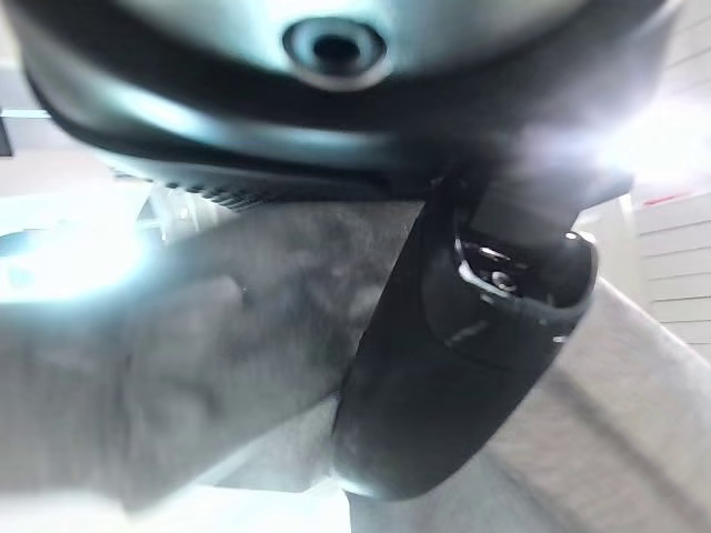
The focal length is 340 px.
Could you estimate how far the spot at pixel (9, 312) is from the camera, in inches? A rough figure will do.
3 in
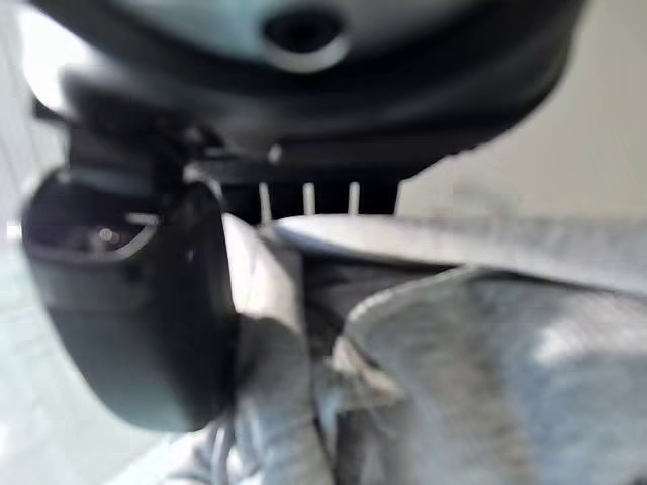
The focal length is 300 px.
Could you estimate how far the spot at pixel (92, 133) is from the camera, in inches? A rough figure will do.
2 in
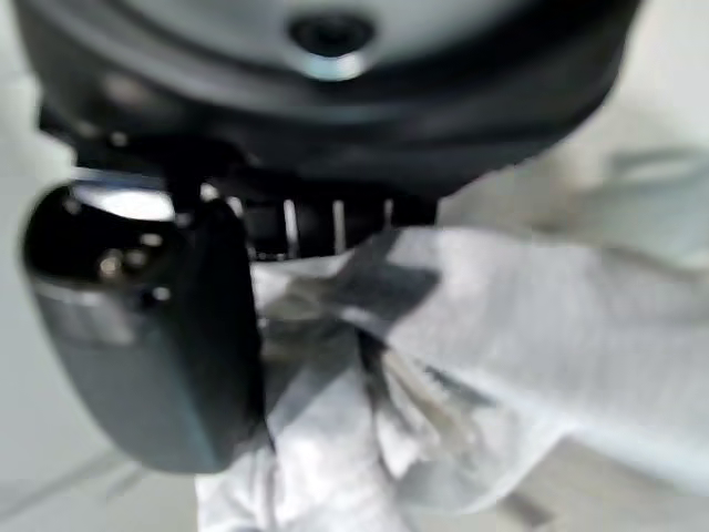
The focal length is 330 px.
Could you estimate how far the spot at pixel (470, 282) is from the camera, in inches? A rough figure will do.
3 in
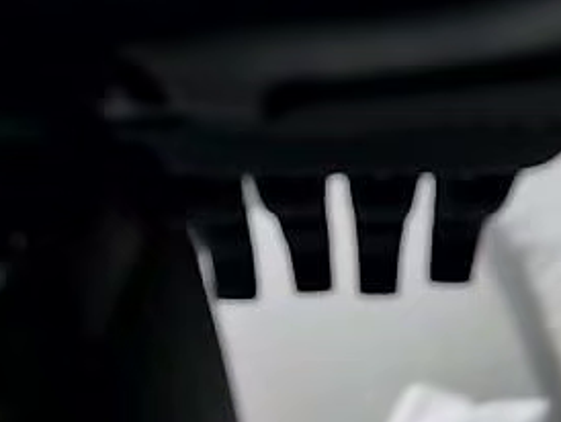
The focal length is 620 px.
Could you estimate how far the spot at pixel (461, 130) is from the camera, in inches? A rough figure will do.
3 in
